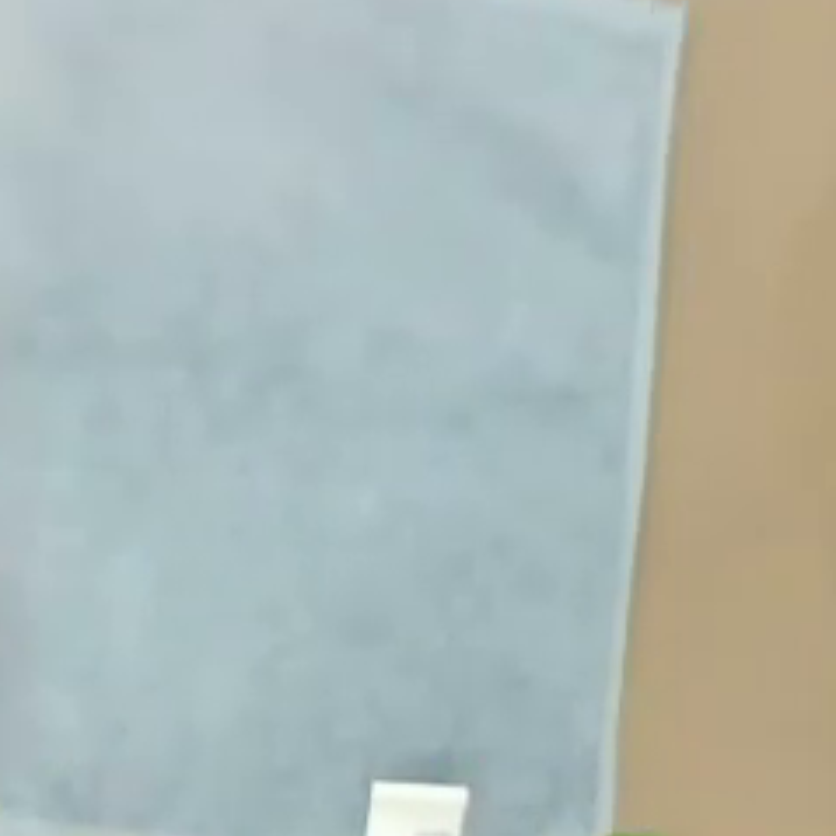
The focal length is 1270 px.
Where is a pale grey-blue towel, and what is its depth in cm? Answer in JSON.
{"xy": [169, 438], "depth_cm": 41.7}
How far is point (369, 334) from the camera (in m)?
0.426
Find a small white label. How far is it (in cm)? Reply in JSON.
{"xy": [418, 823], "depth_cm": 42.1}
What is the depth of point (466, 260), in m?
0.432
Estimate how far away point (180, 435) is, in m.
0.418
